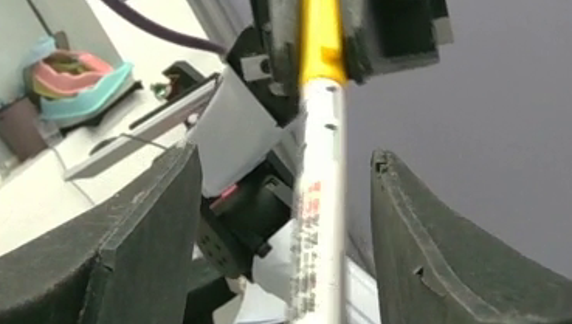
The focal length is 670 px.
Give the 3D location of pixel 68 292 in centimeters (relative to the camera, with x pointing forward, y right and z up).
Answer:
(7.5, -2.3, -1.4)

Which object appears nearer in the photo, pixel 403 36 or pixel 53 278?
pixel 53 278

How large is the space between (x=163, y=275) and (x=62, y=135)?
298.5cm

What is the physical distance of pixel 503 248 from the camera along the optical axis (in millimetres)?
91

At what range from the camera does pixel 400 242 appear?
3.72 inches

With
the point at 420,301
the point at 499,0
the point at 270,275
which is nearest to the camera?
the point at 420,301

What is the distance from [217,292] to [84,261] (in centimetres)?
116.5

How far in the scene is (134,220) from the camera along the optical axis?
0.334 ft

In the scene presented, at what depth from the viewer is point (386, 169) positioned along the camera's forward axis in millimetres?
128

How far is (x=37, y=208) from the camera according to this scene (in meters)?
2.640

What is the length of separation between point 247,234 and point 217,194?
0.042m

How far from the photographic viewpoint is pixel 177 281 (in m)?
0.121

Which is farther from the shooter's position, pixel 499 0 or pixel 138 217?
pixel 499 0

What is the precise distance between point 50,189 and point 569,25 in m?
2.395

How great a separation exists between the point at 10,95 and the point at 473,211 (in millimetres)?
2696

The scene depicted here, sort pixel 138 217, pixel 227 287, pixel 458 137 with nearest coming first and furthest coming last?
pixel 138 217 → pixel 458 137 → pixel 227 287

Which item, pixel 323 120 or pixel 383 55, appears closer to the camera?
pixel 323 120

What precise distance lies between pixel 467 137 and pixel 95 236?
68.8cm

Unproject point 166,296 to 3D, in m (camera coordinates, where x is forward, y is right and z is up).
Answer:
(0.113, -0.019, -0.022)

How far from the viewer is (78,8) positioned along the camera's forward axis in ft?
10.323

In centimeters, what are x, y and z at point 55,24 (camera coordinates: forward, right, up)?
(325.4, -112.7, 67.3)

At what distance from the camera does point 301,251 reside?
0.405ft

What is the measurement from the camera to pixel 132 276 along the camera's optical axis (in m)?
0.092
